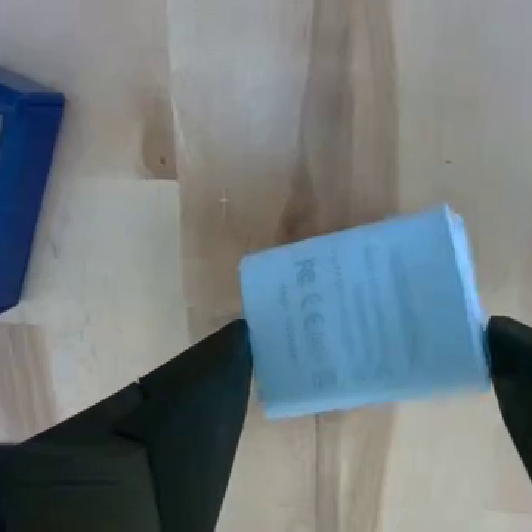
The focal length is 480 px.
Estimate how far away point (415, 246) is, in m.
0.10
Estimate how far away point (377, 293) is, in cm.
9.7
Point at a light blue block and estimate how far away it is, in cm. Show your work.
Location: (362, 331)
Edge pixels: (249, 335), (478, 295)
Apparent size = √((478 - 249)² + (335 - 295)²) = 232 px
Real size ≈ 4.8 cm
Distance from the camera = focal length · real size / apparent size = 480 · 4.8 / 232 = 9.9 cm
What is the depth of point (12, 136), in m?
0.11
